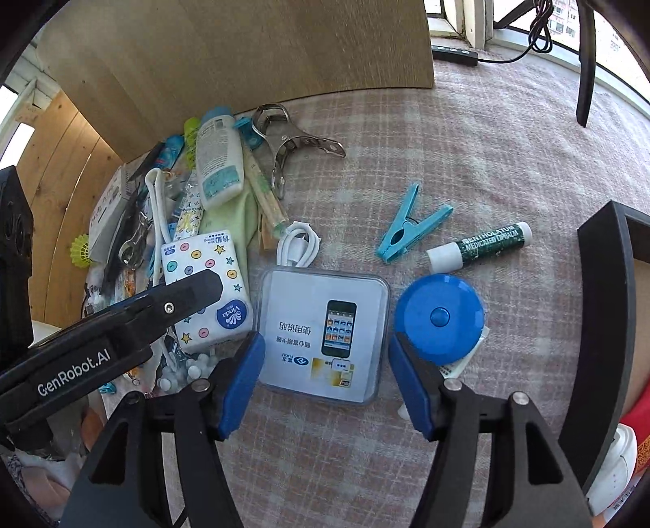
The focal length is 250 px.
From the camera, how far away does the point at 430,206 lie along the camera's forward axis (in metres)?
0.151

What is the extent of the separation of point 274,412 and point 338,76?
0.290 meters

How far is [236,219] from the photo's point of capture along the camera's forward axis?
180 mm

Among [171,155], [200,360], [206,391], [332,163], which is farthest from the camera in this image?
[171,155]

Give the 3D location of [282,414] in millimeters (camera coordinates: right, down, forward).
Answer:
(-30, 98, 149)

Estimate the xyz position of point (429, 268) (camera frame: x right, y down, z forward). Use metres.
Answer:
(0.060, -0.001, 0.137)

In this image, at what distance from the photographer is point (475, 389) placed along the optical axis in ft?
0.379

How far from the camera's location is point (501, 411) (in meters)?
0.061

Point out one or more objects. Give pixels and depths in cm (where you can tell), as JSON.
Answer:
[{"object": "green lip balm", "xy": [479, 245], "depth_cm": 12.1}, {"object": "black tray", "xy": [605, 325]}, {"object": "blue clothespin", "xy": [410, 227], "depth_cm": 13.9}, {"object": "coiled white cable", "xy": [298, 243]}, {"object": "clear plastic box", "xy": [320, 332]}, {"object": "round blue tape measure", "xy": [440, 317], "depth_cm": 11.9}]

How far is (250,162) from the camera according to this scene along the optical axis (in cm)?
19.0

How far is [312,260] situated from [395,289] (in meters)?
0.056

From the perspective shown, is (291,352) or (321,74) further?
(321,74)

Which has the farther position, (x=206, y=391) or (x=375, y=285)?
(x=375, y=285)

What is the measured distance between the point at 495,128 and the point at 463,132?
0.033m

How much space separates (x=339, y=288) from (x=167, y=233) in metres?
0.175

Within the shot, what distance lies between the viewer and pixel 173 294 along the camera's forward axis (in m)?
0.101

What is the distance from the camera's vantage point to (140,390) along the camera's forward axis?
0.181 metres

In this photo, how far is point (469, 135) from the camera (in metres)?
0.151
